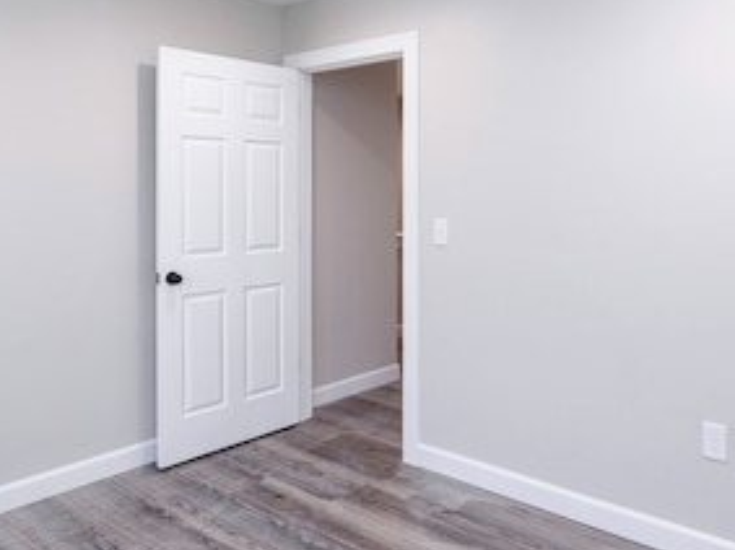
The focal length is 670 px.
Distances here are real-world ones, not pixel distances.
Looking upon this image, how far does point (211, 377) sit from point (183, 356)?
0.20 meters

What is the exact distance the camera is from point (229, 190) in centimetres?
347

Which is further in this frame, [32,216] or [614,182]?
[32,216]

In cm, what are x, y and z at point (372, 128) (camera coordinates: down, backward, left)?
(-99, -435, -5)

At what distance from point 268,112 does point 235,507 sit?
195 cm

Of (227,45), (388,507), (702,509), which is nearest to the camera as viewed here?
(702,509)

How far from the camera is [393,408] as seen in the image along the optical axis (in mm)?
4209

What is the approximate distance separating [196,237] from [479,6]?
1.76 metres

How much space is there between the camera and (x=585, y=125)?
2587 millimetres

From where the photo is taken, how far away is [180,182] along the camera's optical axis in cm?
328

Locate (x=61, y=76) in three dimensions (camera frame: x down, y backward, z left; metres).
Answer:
(-0.90, -3.02, 1.35)

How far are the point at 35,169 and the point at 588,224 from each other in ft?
7.75

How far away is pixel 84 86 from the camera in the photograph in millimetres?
3096

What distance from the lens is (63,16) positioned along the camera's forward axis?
9.84 feet

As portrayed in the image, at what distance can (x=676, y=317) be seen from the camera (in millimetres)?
2400

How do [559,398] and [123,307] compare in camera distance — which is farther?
[123,307]

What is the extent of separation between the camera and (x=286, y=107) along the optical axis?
3672 mm

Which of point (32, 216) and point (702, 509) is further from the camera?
point (32, 216)

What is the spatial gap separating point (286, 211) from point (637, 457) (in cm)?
217

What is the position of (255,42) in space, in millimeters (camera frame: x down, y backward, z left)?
(-1334, -3732, 620)

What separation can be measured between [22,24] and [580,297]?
262 cm

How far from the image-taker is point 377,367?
467 centimetres

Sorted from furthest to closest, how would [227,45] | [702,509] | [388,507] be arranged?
1. [227,45]
2. [388,507]
3. [702,509]
